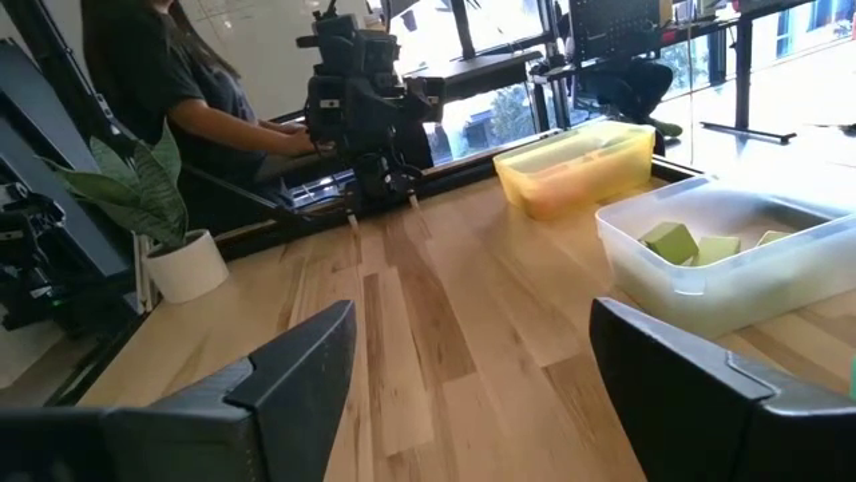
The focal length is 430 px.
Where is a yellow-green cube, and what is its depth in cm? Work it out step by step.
Location: (666, 240)
Endpoints: (655, 226), (688, 259)
Apparent size = √((688 - 655)² + (259 - 226)²) = 47 px
Actual size ≈ 3.8 cm
Depth = focal length × actual size / apparent size = 430 × 3.8 / 47 = 34.8 cm
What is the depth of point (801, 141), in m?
2.529
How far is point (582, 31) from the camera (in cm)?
222.8
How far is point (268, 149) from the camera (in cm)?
88.5
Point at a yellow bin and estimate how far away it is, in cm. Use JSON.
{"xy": [575, 168], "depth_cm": 53.9}
